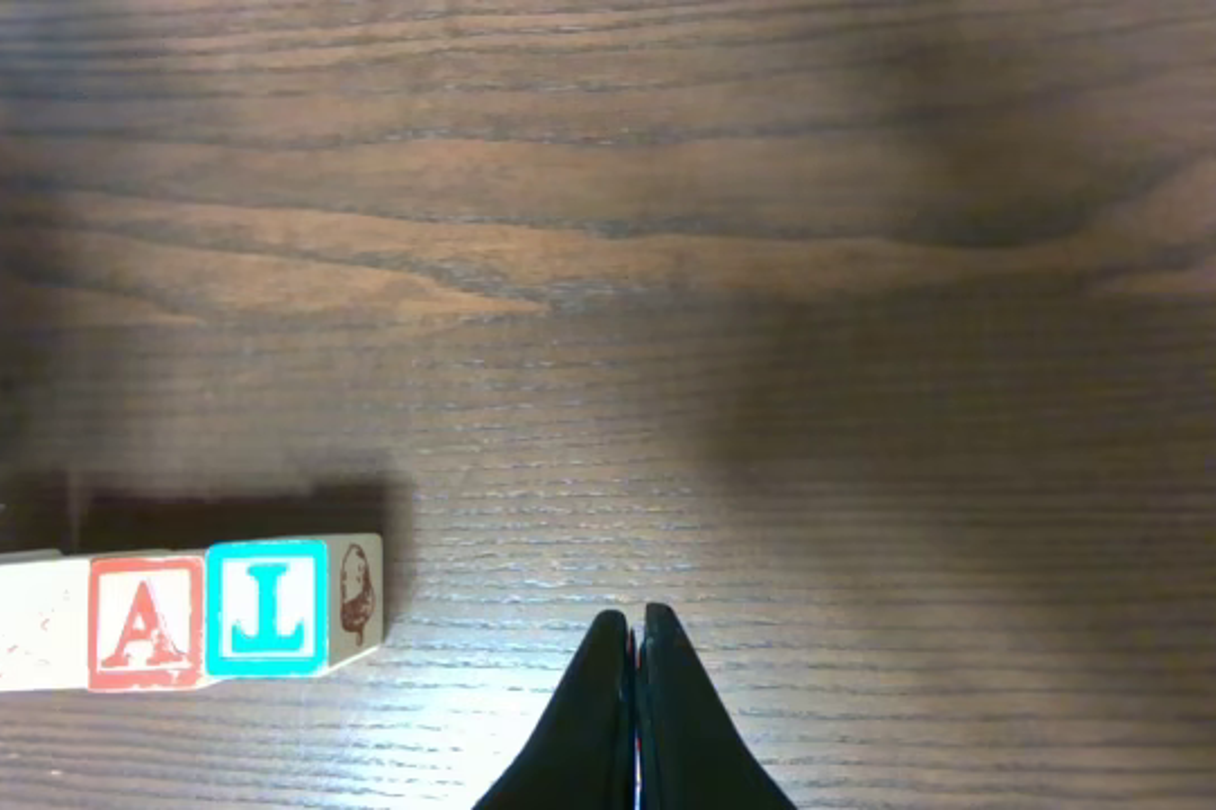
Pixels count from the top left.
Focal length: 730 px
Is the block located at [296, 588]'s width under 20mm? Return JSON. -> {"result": false}
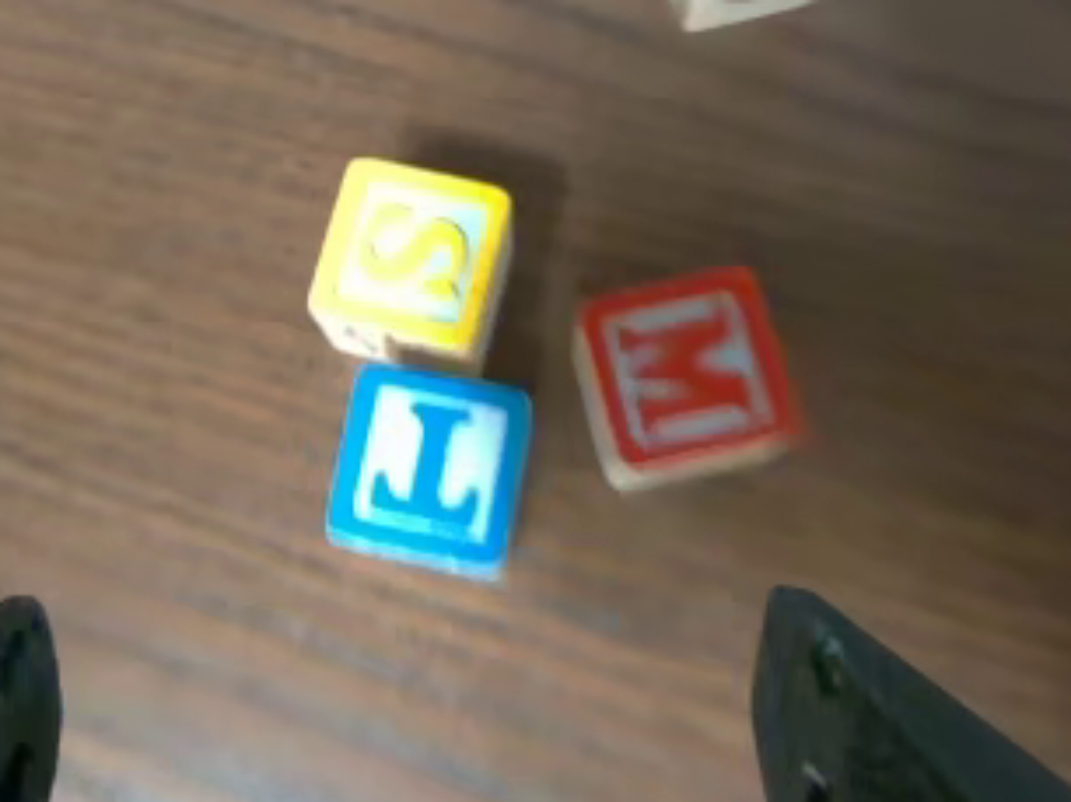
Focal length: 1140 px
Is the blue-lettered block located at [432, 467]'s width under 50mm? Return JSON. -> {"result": true}
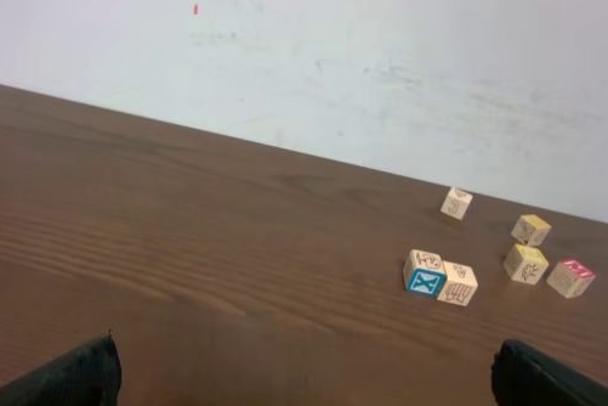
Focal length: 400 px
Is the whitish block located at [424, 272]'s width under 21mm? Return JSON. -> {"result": false}
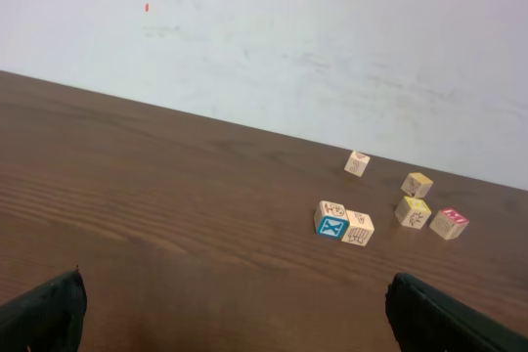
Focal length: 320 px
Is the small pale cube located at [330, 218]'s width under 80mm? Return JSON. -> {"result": true}
